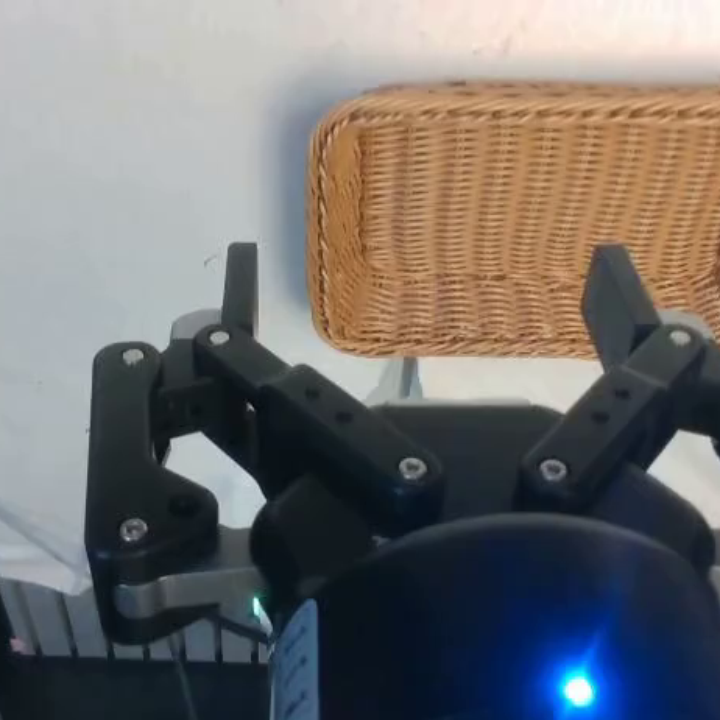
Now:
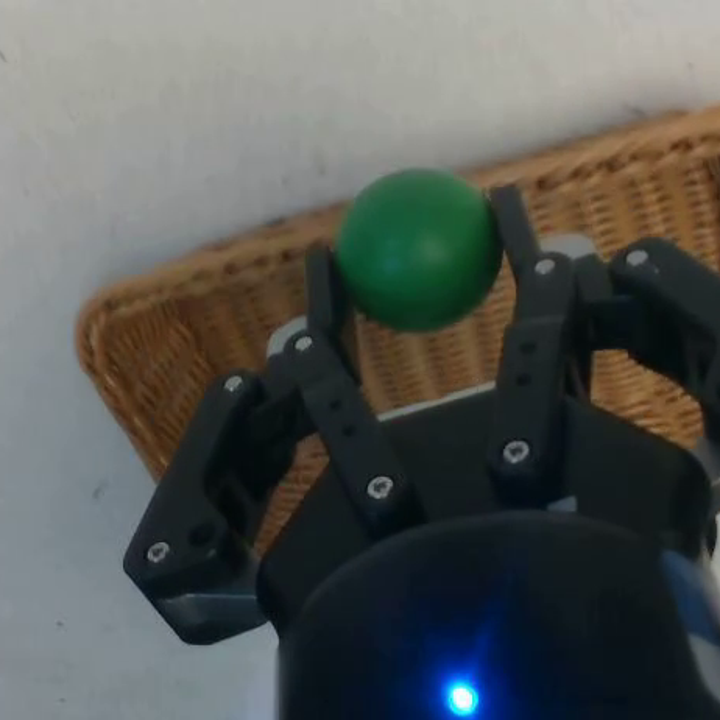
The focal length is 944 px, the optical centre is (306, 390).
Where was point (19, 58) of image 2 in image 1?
out of view
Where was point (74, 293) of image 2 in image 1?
[273, 93]
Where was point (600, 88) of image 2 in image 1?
[711, 55]
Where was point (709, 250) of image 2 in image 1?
out of view
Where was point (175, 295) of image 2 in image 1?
[404, 119]
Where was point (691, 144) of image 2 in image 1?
out of view
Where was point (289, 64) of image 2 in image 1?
out of view
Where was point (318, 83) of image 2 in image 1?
out of view
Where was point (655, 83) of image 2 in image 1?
out of view
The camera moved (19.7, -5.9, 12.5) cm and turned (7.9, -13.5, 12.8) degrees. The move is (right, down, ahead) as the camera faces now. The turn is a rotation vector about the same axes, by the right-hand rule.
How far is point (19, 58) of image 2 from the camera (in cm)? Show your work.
Same point in image 1: out of view, so can't triangulate
Depth ≈ 38.5 cm
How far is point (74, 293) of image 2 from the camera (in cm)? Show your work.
Same point in image 1: (273, 93)
Lens distortion: small
Without the rotation = (273, 93) rotated by (-7.9, 13.5, -12.8) degrees = (444, 217)
Shift in x = 444 - 74 = 370 px
Pixels from centre = 444 - 306 = 138 px
Depth = (focal length * move right - pixels from centre * move ahead) / shift = (944 * 19.7 - 138 * 12.5) / 370 = (18596.8 - 1725) / 370 = 16871.8 / 370 = 45.6 cm
